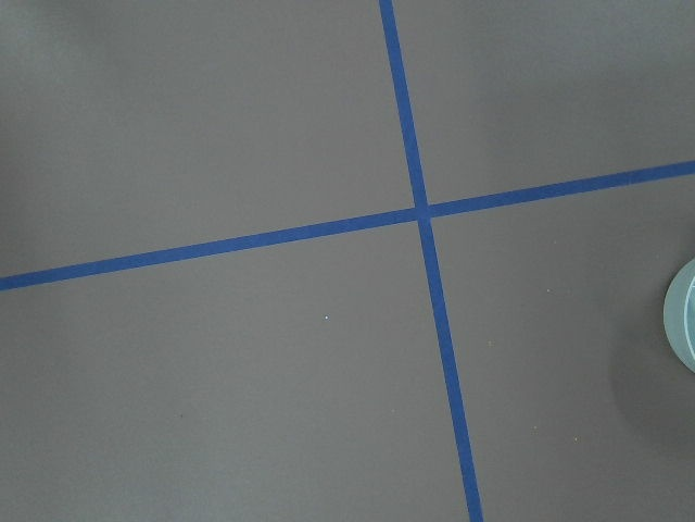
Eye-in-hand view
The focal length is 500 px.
The spot at pixel (x=507, y=132) lies at roughly 39.2 cm from the camera.
Straight-line distance, the spot at pixel (x=451, y=429) to the spot at pixel (x=130, y=496): 25.7 cm.
From where the picture was taken, the spot at pixel (x=616, y=278) is about 38.7 cm away.
From the spot at pixel (x=616, y=278) to the spot at pixel (x=507, y=132) it is 14.0 cm.
The distance from the camera to the spot at pixel (x=336, y=363) comes out to 39.3 cm.
